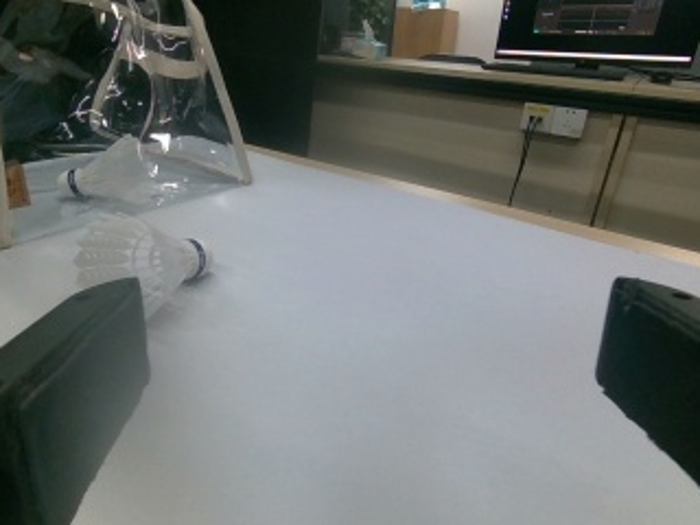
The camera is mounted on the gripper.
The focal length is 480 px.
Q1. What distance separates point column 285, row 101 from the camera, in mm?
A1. 1407 mm

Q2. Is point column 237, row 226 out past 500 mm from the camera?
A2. no

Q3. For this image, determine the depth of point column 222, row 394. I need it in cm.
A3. 21.5 cm

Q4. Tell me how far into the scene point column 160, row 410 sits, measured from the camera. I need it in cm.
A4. 20.3 cm

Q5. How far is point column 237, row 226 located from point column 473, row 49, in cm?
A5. 194.5 cm

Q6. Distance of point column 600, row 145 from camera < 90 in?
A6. yes

